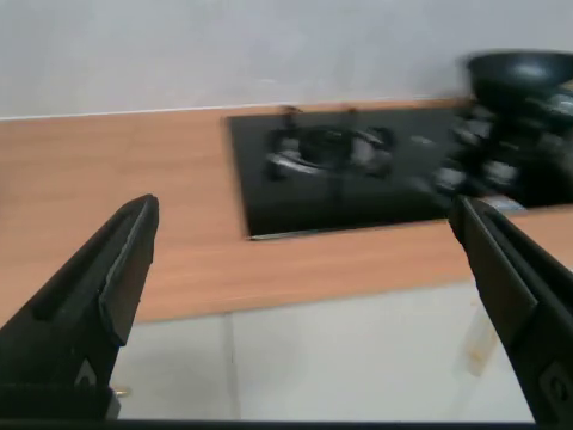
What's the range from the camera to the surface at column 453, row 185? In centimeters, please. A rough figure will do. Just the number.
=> 62
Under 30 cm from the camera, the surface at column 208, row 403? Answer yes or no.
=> no
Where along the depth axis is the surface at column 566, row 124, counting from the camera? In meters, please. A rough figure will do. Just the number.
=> 0.63
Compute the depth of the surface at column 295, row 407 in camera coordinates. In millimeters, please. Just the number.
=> 708
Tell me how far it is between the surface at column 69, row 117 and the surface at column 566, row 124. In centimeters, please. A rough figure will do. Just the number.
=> 90
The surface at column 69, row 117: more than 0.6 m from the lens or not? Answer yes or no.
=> yes
